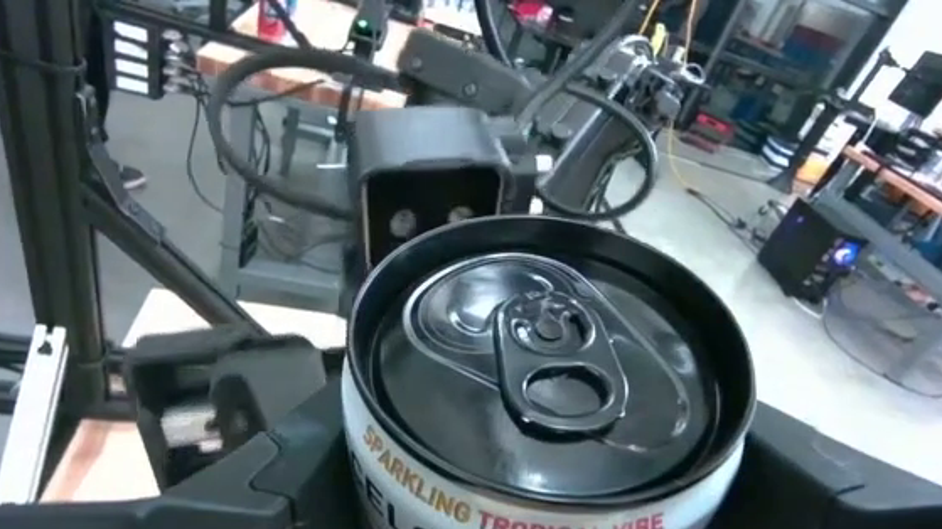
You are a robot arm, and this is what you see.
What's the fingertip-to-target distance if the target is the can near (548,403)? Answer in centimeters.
4.2 centimeters in a straight line.
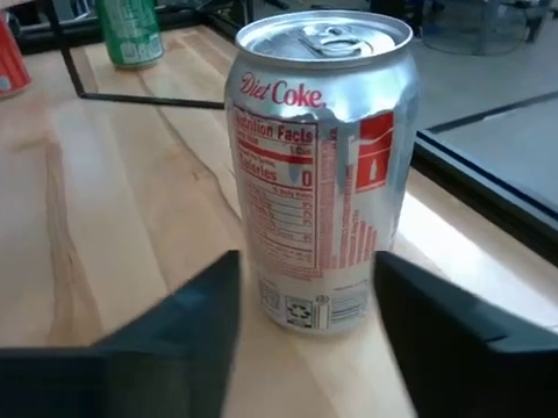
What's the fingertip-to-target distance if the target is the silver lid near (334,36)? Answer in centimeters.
7.1 centimeters in a straight line.
